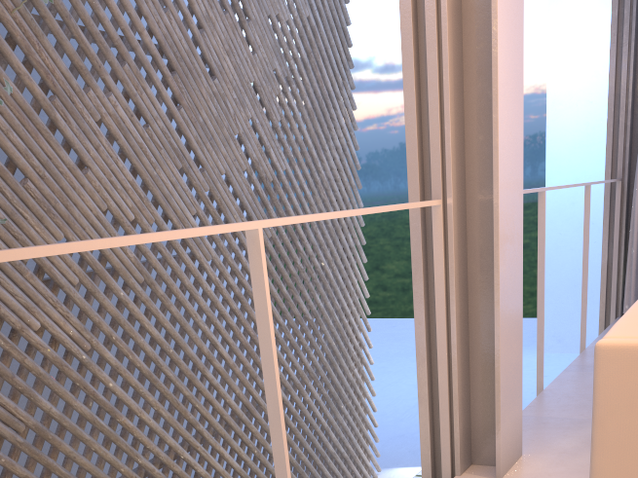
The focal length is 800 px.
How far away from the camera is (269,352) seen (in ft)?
3.07

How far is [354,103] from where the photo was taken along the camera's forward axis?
5.48 meters

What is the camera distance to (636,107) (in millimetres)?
3097

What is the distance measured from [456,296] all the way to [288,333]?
2.96 meters

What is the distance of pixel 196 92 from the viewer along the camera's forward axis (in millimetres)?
3703

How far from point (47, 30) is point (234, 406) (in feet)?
5.26

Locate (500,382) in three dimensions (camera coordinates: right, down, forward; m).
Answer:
(0.32, 0.24, 1.39)

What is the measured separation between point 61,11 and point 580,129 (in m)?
7.17

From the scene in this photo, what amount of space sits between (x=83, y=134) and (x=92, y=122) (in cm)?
7

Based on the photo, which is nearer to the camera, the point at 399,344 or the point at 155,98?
the point at 155,98

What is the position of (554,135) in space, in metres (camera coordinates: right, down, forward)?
(2.53, -1.04, 9.32)

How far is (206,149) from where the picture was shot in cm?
375

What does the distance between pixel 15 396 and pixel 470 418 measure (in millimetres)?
1641

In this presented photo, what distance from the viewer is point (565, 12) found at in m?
9.22

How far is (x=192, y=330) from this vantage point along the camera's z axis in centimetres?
345

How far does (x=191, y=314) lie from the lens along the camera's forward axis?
3.48 m

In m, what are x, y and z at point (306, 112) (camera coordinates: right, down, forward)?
(-0.06, -0.62, 4.75)

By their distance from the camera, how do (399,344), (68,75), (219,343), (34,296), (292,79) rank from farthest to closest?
(399,344) > (292,79) > (219,343) > (68,75) > (34,296)

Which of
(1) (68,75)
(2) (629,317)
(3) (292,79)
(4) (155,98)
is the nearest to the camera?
(2) (629,317)

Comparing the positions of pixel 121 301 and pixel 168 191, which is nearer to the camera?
pixel 121 301

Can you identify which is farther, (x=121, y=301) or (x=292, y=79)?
(x=292, y=79)

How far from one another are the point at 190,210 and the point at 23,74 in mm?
943

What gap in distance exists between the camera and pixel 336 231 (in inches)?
202
